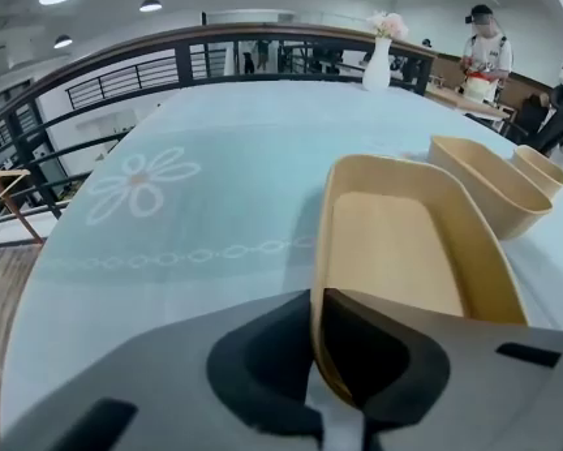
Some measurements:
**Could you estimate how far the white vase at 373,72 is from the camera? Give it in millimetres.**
approx. 507 mm

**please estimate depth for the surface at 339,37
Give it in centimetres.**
approx. 58.5 cm

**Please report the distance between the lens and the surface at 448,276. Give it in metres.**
approx. 0.124 m

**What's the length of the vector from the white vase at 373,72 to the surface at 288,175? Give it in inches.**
approx. 25.0 in

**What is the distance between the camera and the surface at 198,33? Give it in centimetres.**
approx. 54.9 cm

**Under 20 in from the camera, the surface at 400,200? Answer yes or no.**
yes

